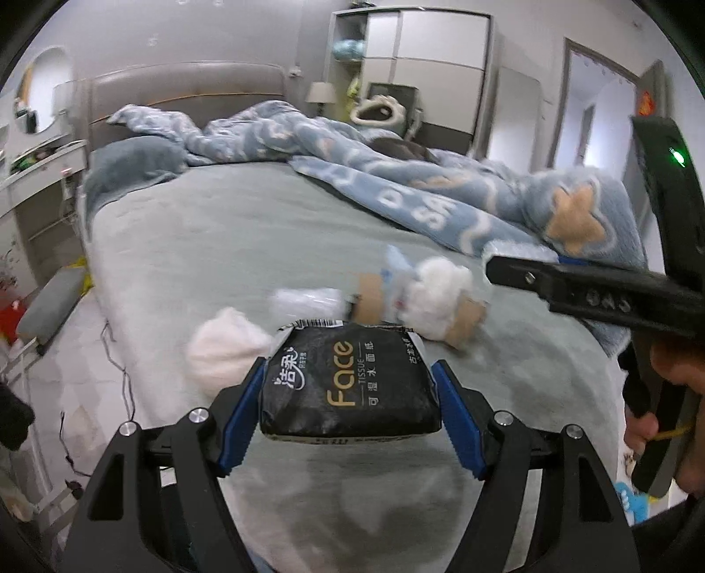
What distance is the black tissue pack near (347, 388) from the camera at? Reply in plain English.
The black tissue pack near (347, 388) has a depth from the camera of 100 millimeters.
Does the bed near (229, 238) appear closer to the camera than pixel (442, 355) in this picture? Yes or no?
No
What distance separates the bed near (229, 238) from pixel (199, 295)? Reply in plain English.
The actual distance between the bed near (229, 238) and pixel (199, 295) is close to 132 millimeters.
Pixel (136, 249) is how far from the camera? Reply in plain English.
The camera's distance to pixel (136, 249) comes out to 330 millimeters.
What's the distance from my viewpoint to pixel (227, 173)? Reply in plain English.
Along the camera's viewing axis, pixel (227, 173) is 701 millimeters out.
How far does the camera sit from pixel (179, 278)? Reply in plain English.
In this image, the depth of pixel (179, 278) is roughly 281 millimeters.
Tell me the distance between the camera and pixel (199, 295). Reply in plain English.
Pixel (199, 295) lies at roughly 260 millimeters from the camera.
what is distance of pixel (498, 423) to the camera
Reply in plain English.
The depth at pixel (498, 423) is 66 millimeters.
